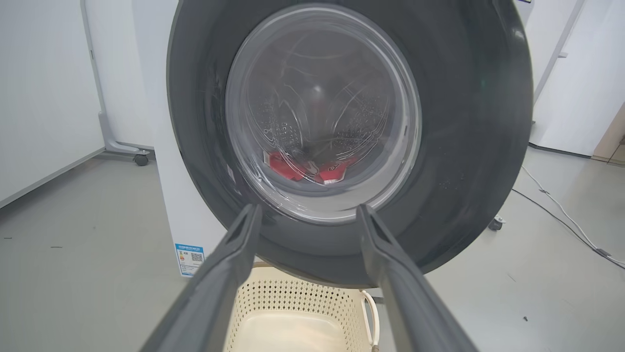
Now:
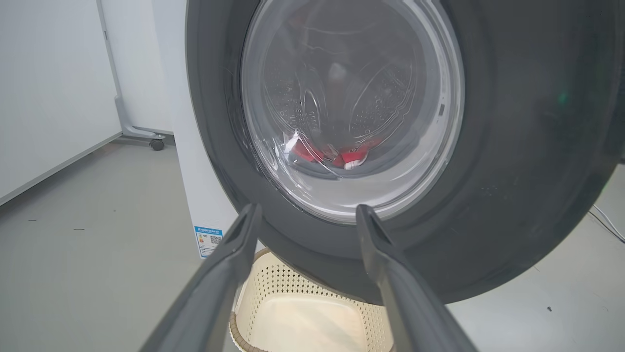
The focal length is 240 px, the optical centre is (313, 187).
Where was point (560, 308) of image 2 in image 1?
[535, 317]
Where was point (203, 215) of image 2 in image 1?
[184, 233]
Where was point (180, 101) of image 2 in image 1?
[162, 122]
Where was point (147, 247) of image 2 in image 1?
[126, 265]
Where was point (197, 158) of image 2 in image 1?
[178, 175]
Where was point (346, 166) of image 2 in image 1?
[326, 182]
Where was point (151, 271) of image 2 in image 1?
[129, 289]
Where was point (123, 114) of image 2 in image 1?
[107, 129]
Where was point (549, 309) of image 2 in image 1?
[525, 319]
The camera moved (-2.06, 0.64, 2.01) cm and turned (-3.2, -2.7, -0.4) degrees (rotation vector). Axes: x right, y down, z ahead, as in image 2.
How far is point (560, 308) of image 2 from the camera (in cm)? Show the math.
In image 1: (535, 317)
Lens distortion: too large to triangulate
Estimated depth ≈ 66.0 cm
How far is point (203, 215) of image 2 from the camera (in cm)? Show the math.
In image 1: (184, 233)
Lens distortion: small
Without the rotation = (184, 233) rotated by (3.2, 2.7, 0.4) degrees = (199, 217)
Shift in x = 199 - 203 = -4 px, too small to triangulate
Estimated depth ≈ 58.4 cm
